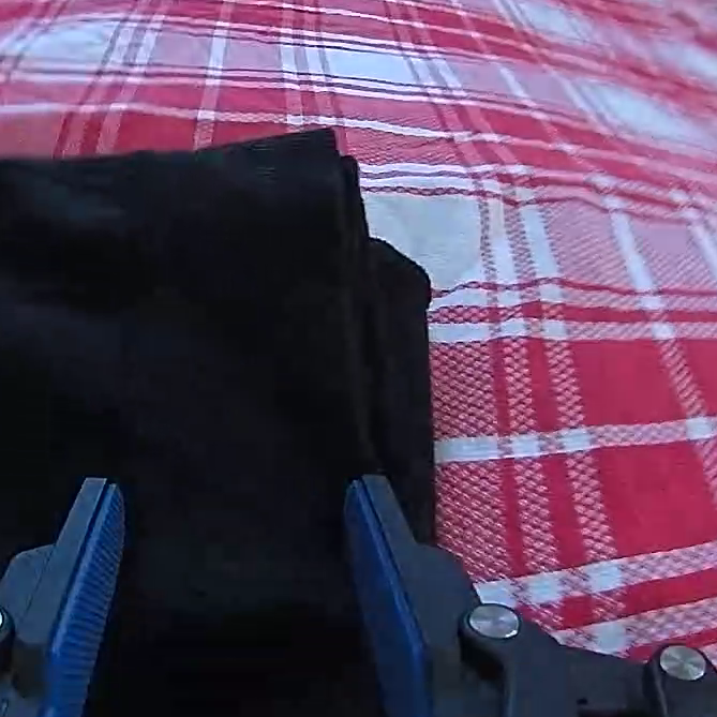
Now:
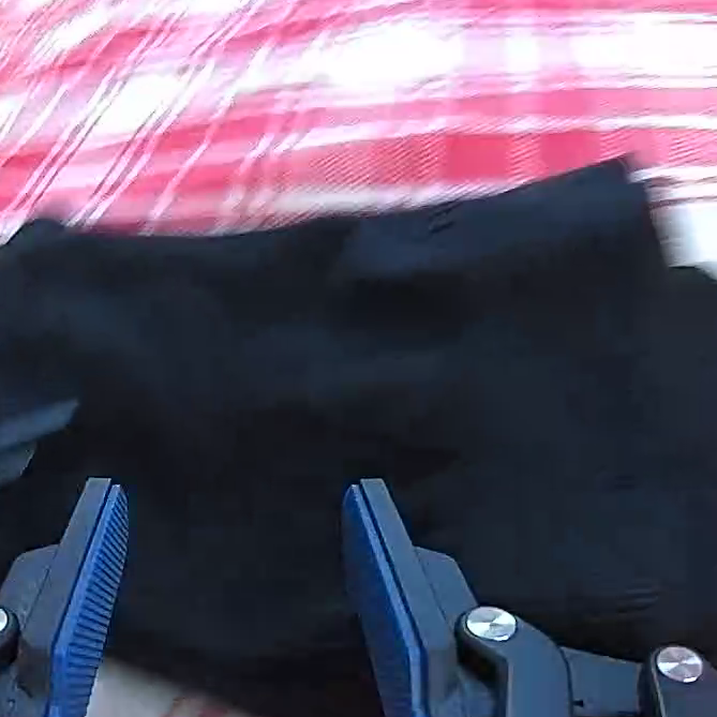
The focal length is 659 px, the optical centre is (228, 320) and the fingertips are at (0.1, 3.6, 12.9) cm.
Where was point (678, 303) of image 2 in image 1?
[376, 271]
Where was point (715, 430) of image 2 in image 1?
[408, 390]
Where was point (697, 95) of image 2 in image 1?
[391, 106]
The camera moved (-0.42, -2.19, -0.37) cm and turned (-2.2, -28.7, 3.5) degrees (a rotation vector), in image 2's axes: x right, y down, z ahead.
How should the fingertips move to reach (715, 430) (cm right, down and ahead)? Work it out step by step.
Match in image 1: (408, 390)
Lens distortion: too large to triangulate
Depth ≈ 12.3 cm
Right of the camera ≈ 11.5 cm
Down from the camera ≈ 2.6 cm
Offset = (right, down, depth) − fingertips = (11.5, 2.6, 12.3) − (0.1, 3.6, 12.9) = (11.4, -1.0, -0.6) cm
Would the fingertips close on that exact spot? no
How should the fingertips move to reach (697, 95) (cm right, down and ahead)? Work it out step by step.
Match in image 1: (391, 106)
Lens distortion: too large to triangulate
Depth ≈ 21.8 cm
Right of the camera ≈ 20.2 cm
Down from the camera ≈ -9.7 cm
Offset = (right, down, depth) − fingertips = (20.2, -9.7, 21.8) − (0.1, 3.6, 12.9) = (20.1, -13.3, 8.9) cm
Would the fingertips close on that exact spot? no
